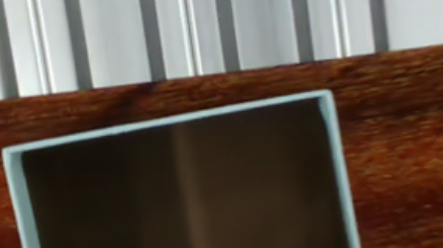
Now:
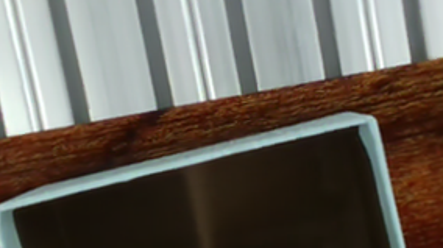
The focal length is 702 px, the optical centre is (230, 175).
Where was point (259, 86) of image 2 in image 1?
[241, 66]
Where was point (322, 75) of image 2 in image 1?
[296, 59]
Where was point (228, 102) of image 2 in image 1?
[213, 78]
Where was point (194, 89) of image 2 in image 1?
[184, 65]
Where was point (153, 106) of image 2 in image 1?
[148, 78]
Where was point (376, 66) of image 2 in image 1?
[344, 54]
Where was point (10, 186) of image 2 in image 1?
[19, 139]
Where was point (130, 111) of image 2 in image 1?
[127, 81]
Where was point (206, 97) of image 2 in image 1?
[195, 73]
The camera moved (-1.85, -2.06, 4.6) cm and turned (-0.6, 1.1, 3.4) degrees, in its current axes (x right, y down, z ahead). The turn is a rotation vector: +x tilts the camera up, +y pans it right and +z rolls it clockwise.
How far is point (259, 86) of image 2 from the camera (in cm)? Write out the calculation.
Same point in image 1: (241, 66)
Lens distortion: small
Corrected for the turn = (241, 66) rotated by (0.6, -1.1, -3.4) degrees = (221, 58)
Shift in x = 221 - 259 = -38 px
Pixels from centre = 221 - 230 = -9 px
Depth = (focal length * move right - pixels from centre * move ahead) / shift = (702 * (-1.85) - (-9) * 4.6) / (-38) = (-1298.7 - (-41.4)) / (-38) = -1257.3 / (-38) = 33.1 cm
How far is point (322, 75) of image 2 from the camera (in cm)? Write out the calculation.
Same point in image 1: (296, 59)
Lens distortion: small
Corrected for the turn = (296, 59) rotated by (0.6, -1.1, -3.4) degrees = (275, 48)
Shift in x = 275 - 322 = -47 px
Pixels from centre = 275 - 230 = 45 px
Depth = (focal length * move right - pixels from centre * move ahead) / shift = (702 * (-1.85) - 45 * 4.6) / (-47) = (-1298.7 - 207) / (-47) = -1505.7 / (-47) = 32.0 cm
